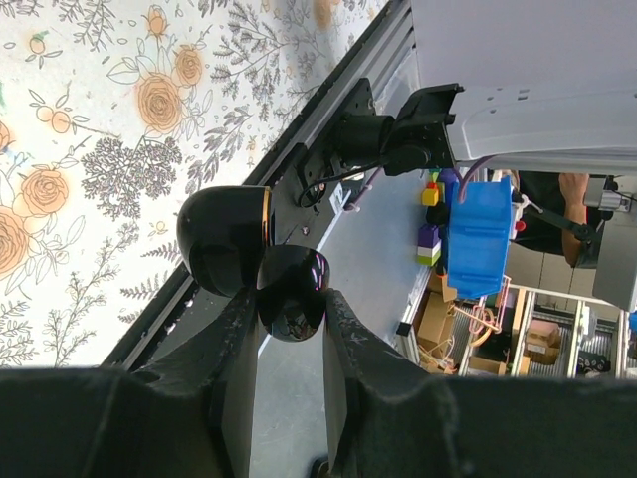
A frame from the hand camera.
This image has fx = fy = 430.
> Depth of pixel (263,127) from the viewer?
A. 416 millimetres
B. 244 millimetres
A
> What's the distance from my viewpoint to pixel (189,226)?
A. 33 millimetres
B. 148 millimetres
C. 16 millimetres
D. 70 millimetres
B
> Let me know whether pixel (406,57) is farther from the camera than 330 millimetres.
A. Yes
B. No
A
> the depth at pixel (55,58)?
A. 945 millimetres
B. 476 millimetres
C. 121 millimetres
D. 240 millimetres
D
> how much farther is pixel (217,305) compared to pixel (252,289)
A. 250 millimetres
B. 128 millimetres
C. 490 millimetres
A
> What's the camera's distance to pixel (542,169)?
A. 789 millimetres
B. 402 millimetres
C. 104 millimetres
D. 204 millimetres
A
